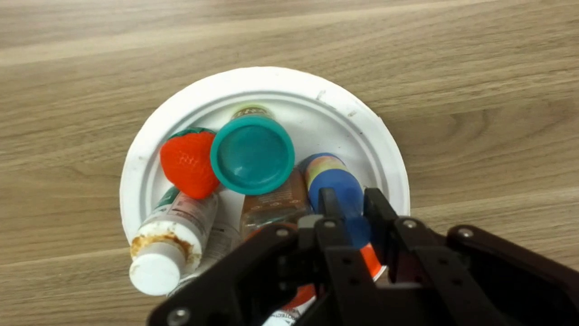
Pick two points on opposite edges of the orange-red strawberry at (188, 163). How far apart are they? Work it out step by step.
True span ≈ 4.3 cm
Endpoints: (186, 133), (192, 198)
Span in the image = √((192 - 186)² + (198 - 133)²) = 65 px
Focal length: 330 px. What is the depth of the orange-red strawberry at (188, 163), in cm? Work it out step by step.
Distance from the camera = focal length × true span / span in the image = 330 × 4.3 / 65 = 21.8 cm
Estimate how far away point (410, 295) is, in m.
0.093
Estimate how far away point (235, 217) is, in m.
0.273
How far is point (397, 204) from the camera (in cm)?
25.4
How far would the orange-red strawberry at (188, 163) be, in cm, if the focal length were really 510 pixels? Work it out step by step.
Distance from the camera = focal length × true span / span in the image = 510 × 4.3 / 65 = 33.7 cm
